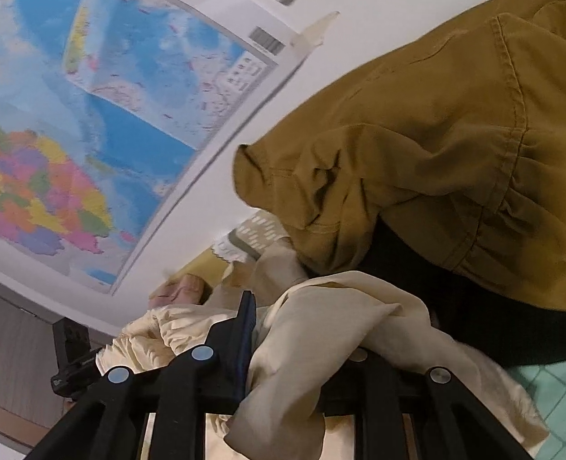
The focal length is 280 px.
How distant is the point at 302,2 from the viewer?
0.476ft

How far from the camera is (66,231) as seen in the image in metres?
0.449

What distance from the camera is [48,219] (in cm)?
41.7

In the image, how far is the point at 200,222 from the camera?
0.406 m

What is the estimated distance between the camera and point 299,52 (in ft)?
0.599

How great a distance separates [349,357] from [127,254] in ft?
1.823

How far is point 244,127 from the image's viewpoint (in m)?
0.251

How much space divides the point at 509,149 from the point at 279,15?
17.0 centimetres

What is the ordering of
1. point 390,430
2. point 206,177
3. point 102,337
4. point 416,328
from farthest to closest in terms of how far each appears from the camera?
1. point 102,337
2. point 206,177
3. point 416,328
4. point 390,430

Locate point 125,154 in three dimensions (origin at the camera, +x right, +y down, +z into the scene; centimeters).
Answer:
(-18.8, -9.2, 28.7)

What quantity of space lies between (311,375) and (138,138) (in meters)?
0.298

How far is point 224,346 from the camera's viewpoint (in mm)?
84

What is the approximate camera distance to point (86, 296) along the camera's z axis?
2.735ft

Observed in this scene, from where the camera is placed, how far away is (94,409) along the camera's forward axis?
4.8 cm

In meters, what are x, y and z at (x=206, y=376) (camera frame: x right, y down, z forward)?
(-0.022, 0.042, 0.070)

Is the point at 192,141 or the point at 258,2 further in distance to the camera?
the point at 192,141

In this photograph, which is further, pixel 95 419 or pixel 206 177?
pixel 206 177

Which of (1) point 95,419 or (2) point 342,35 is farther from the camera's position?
(2) point 342,35

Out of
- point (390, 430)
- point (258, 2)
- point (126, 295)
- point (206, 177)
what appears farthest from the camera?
point (126, 295)

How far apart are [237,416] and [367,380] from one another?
0.119ft

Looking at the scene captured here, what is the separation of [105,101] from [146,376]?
276 mm

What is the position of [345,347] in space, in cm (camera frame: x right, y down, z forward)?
(1.8, 3.3, 7.2)

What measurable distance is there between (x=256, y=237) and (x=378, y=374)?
0.348 metres
